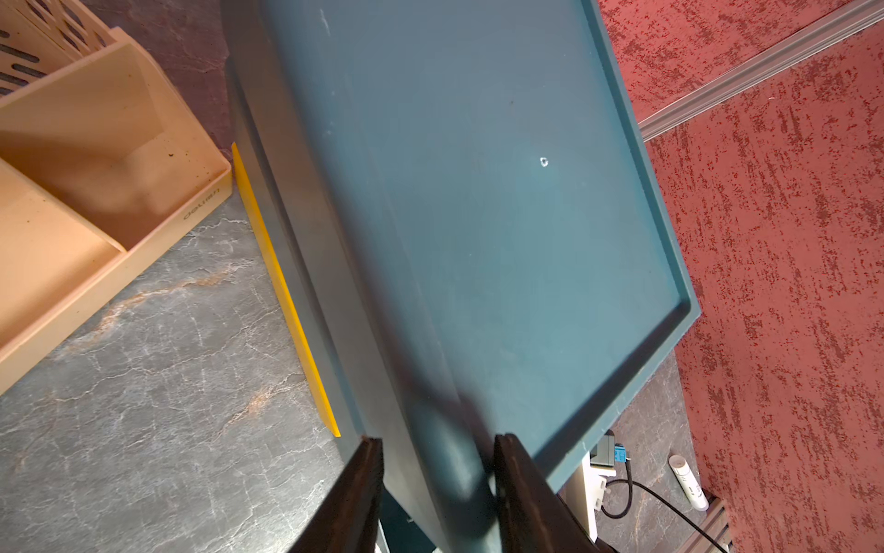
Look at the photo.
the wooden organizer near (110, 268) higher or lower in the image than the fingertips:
higher
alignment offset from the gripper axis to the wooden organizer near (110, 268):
left by 19.7 cm, then up by 0.7 cm
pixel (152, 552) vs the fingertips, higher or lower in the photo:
lower
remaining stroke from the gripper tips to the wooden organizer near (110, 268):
10.5 cm
